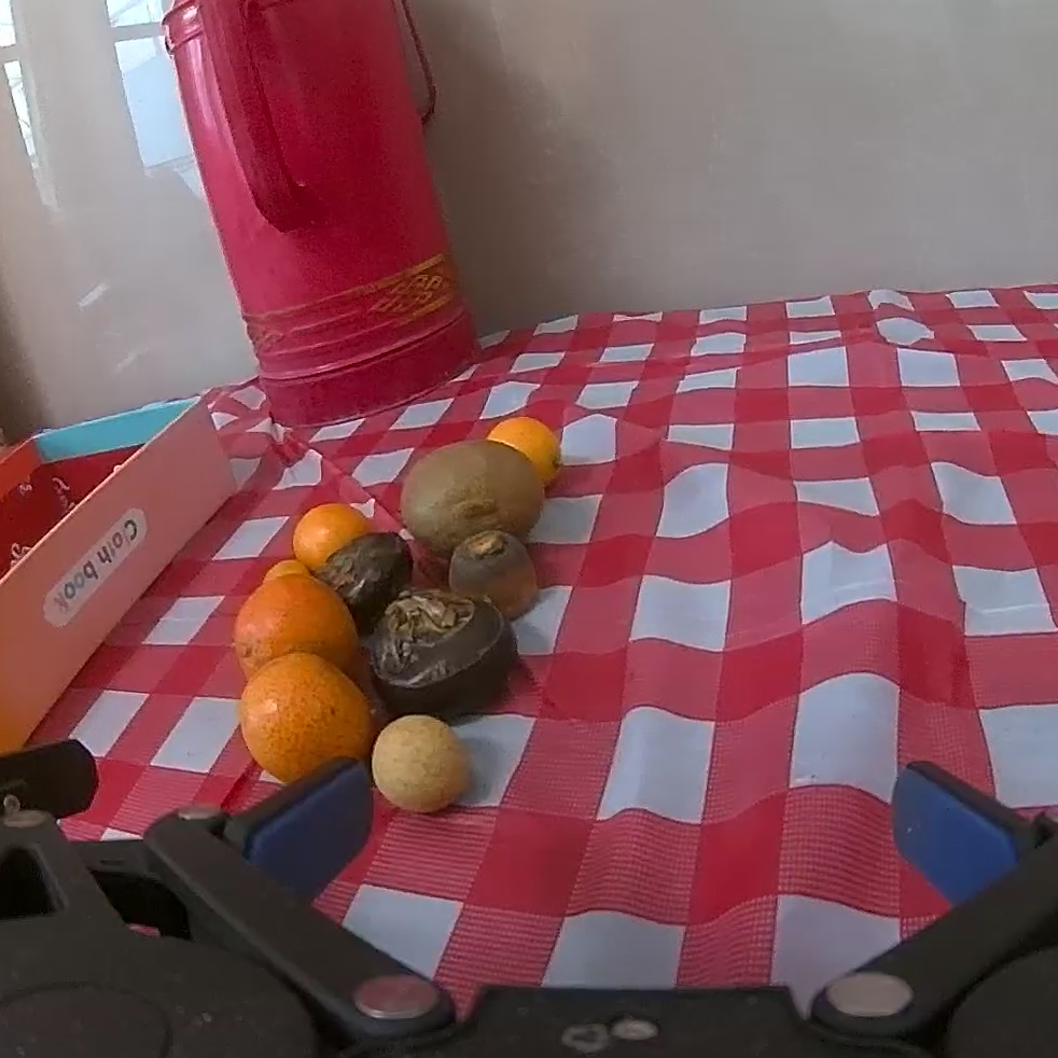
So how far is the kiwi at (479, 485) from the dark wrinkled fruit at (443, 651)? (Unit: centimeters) 7.7 cm
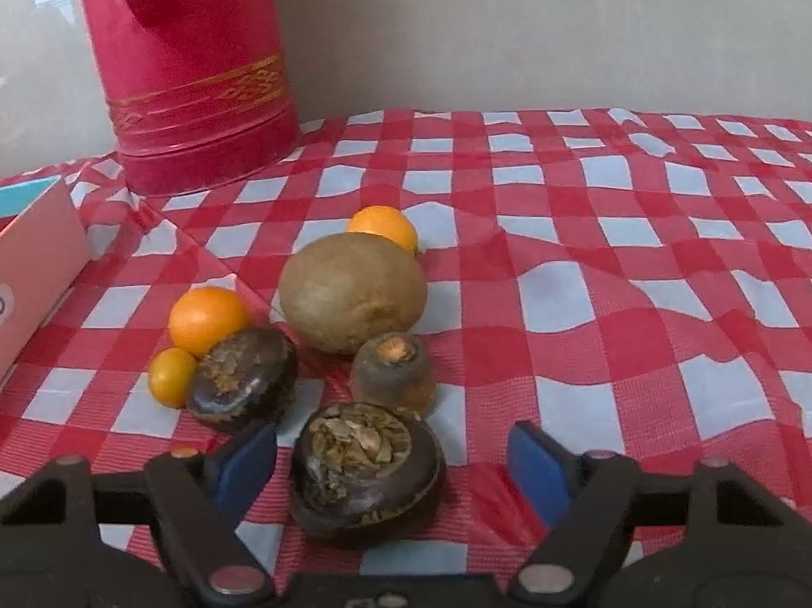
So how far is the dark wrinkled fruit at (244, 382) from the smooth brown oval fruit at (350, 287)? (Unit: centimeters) 5.0 cm
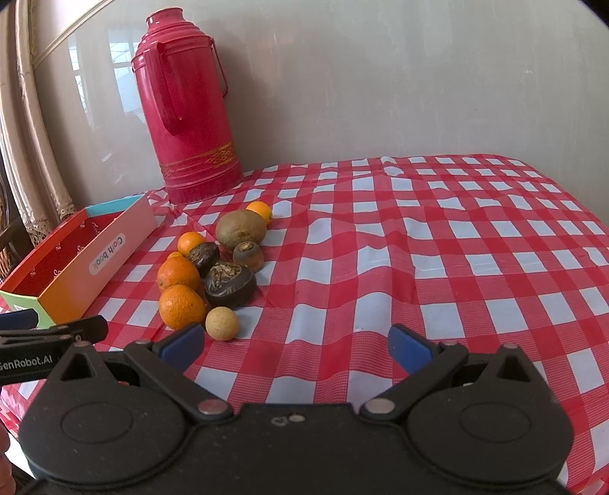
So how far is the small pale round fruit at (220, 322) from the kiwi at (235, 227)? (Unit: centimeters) 11.4 cm
